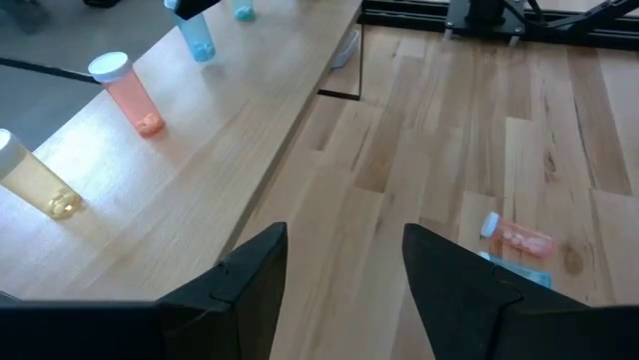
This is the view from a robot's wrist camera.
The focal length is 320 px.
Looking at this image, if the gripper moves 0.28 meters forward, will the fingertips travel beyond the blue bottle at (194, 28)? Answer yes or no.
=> Yes.
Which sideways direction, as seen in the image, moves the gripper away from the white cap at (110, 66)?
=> right
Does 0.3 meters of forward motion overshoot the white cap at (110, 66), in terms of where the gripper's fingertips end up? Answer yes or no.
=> Yes.
